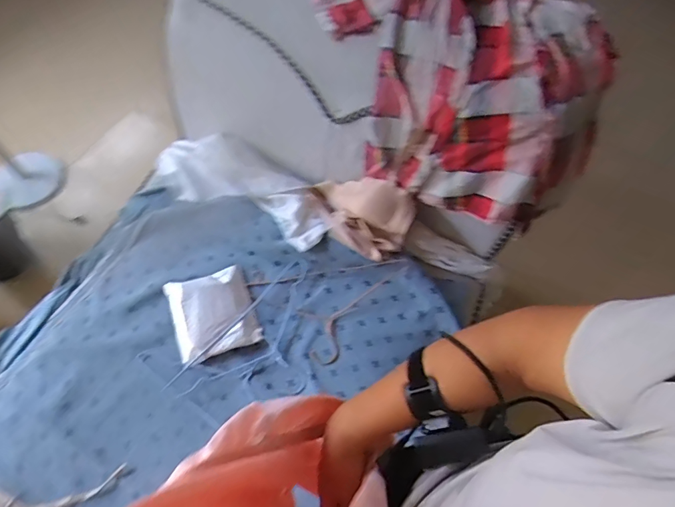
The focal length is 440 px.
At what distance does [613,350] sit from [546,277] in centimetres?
118.8

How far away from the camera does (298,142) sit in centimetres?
107.4

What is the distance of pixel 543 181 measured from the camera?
1001mm

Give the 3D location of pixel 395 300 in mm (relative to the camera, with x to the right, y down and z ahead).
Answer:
(136, 109, 1009)

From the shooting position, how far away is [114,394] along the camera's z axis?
0.87 metres

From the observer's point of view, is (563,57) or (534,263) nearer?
(563,57)

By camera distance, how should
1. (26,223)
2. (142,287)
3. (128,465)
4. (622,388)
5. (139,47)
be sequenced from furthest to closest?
(139,47), (26,223), (142,287), (128,465), (622,388)

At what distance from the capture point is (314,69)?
0.97 metres

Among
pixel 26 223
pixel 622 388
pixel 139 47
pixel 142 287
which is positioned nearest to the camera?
pixel 622 388

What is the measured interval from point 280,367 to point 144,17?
176.1 cm

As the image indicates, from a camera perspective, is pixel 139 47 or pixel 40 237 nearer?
pixel 40 237

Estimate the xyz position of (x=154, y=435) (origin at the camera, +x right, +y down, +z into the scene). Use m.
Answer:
(-0.351, 0.350, 0.835)

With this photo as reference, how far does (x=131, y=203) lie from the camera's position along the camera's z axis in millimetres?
1136

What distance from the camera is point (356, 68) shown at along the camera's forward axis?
90.6cm

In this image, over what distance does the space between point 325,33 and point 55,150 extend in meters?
1.58

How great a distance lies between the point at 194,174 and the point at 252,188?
0.18 m

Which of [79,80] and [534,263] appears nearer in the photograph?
[534,263]

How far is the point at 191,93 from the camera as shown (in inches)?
43.82

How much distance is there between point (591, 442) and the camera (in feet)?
0.81

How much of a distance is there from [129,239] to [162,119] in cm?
105.3

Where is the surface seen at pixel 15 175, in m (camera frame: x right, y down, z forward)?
(-1.167, -0.282, 1.574)

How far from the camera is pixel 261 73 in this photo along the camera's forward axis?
38.58 inches

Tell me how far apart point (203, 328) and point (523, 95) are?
2.589 feet
